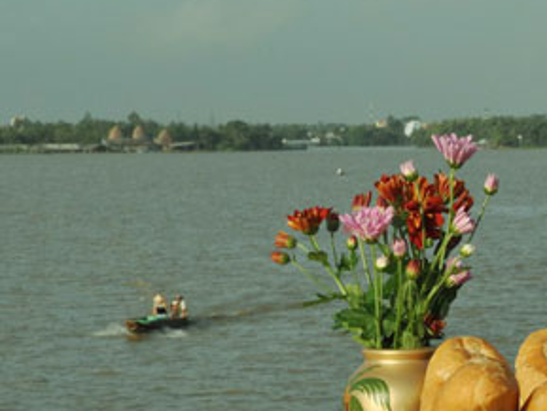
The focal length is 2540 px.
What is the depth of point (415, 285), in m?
2.03
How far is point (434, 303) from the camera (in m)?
2.04
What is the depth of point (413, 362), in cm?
198.5
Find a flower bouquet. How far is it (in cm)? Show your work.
Position in the image: (392, 250)
Opposite edges: (334, 317), (493, 175)
Size in the image = sqrt((493 - 334)**2 + (317 - 175)**2) = 213 px
Actual size ~ 17.0 cm
Distance = focal length * actual size / size in the image = 2540 * 17.0 / 213 = 202.7 cm
